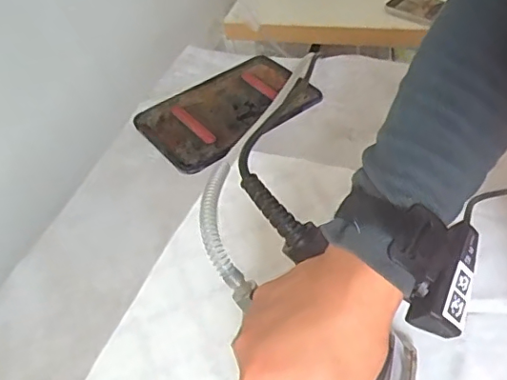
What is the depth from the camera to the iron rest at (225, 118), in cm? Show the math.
Opposite edges: (156, 149), (292, 71)
True size across the view ≈ 20.5 cm
Apparent size = √((292 - 156)² + (149 - 71)²) = 157 px
Focal length ≈ 530 px
Depth = focal length × true size / apparent size = 530 × 20.5 / 157 = 69.2 cm
